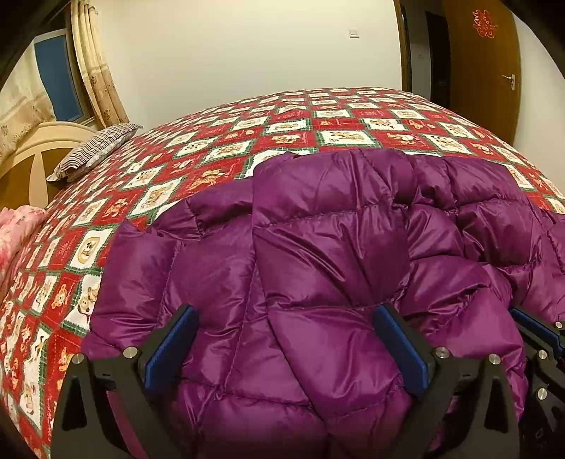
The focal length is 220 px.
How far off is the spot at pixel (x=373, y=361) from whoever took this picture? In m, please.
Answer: 0.076 m
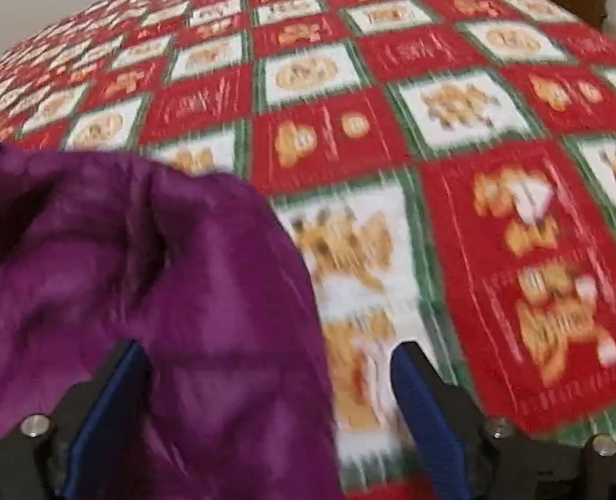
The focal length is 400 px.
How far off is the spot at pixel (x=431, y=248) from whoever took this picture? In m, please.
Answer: 0.179 m
